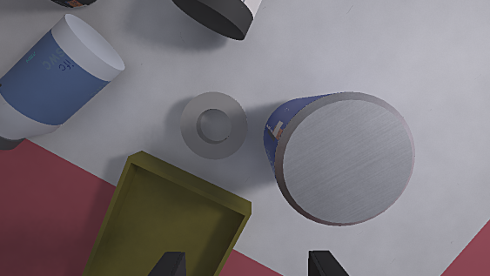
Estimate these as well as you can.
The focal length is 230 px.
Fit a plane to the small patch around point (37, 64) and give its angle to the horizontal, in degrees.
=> 6°
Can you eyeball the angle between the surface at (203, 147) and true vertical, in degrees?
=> 89°
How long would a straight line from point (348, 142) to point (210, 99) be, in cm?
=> 12.7 cm
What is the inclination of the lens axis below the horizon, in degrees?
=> 82°
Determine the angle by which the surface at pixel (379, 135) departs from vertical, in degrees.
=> 90°
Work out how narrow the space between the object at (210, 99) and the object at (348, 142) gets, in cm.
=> 1.6 cm
